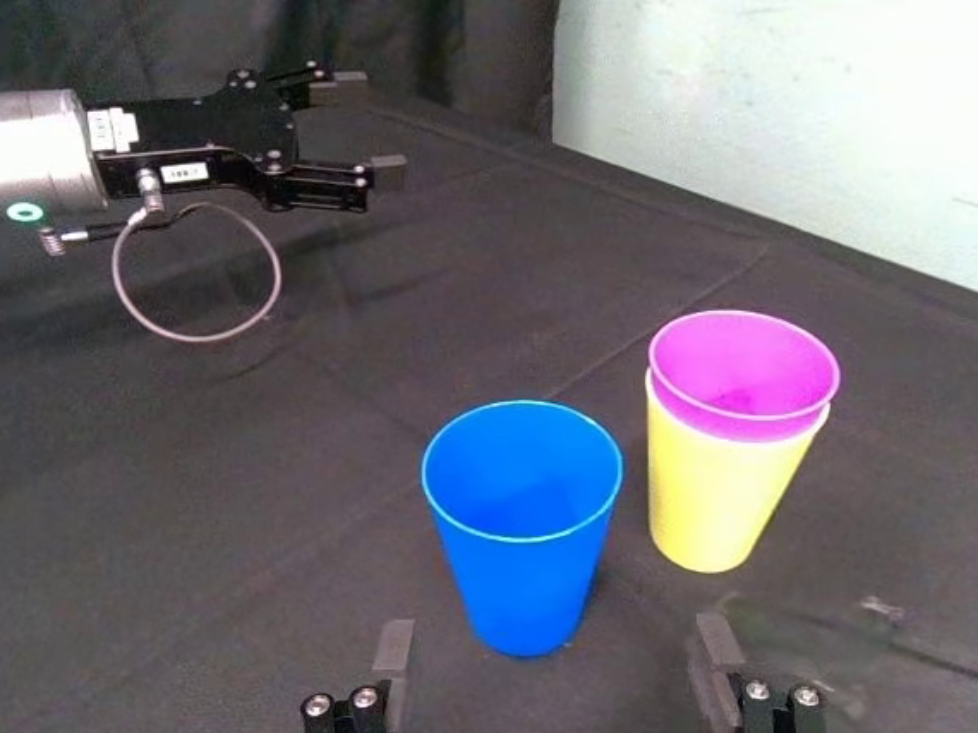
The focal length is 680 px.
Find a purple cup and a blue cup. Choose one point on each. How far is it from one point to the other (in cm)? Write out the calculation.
Purple cup: at (742, 376), depth ≈ 26.9 cm
Blue cup: at (522, 476), depth ≈ 26.0 cm
Difference in the image plane ≈ 9.6 cm
Depth difference = 26.9 - 26.0 = 0.9 cm
Straight-line distance = √(difference in the image plane² + depth difference²) = √(9.6² + 0.9²) = 9.6 cm
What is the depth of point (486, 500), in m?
0.26
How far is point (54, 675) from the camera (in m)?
0.26
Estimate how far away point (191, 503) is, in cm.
31.9
